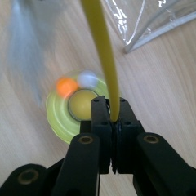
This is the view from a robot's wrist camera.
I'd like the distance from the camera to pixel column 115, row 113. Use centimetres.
~8.9cm
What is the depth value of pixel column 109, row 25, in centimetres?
~28.7cm
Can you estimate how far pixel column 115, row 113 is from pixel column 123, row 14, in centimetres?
~25.0cm
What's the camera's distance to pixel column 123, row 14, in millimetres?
~290mm
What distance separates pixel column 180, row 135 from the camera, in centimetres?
~31.3cm
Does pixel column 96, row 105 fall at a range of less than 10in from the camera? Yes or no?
Yes
